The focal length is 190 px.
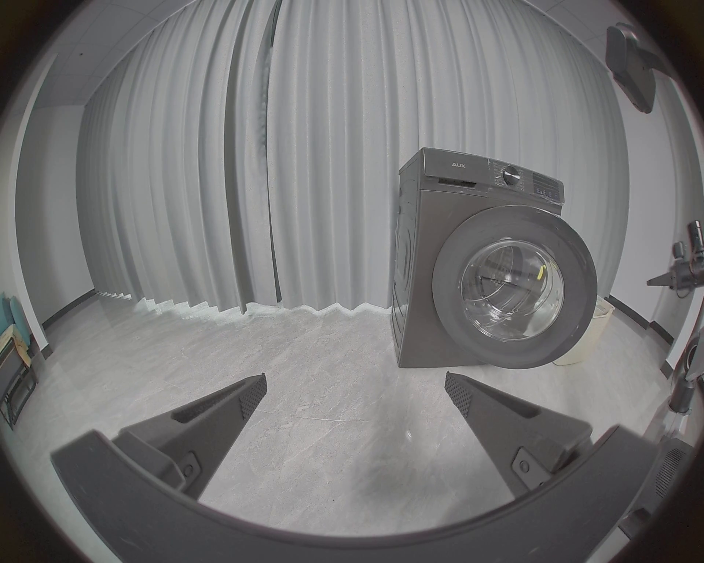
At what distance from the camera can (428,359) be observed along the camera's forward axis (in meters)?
0.73

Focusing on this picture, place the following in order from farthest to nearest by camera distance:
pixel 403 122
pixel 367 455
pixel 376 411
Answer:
pixel 403 122 > pixel 376 411 > pixel 367 455

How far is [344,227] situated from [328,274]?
0.32 metres

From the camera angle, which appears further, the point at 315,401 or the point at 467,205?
the point at 315,401

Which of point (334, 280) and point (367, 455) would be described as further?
point (334, 280)

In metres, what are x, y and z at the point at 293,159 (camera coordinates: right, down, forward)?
(-0.312, -0.656, 0.898)

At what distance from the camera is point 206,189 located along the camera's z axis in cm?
86.0

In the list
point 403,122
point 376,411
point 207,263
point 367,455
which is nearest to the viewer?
point 367,455

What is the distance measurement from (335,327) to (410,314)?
0.54 meters

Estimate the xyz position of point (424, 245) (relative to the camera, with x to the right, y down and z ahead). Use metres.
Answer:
(0.223, -0.108, 0.557)

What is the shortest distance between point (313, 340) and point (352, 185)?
84.3 cm

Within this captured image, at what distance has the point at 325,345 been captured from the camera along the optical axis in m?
0.94

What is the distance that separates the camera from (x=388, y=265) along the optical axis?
1080 mm

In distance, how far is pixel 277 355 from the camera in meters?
0.86

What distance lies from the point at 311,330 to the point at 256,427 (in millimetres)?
601

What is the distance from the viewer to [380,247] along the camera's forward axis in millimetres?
1053

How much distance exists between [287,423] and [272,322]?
0.68m

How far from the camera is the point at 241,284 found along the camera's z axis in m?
1.09

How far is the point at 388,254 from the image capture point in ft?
3.46

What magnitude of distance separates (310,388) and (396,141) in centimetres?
122.5

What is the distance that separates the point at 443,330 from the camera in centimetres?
66.7

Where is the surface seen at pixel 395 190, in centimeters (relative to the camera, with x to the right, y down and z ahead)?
(22.6, -46.3, 90.2)
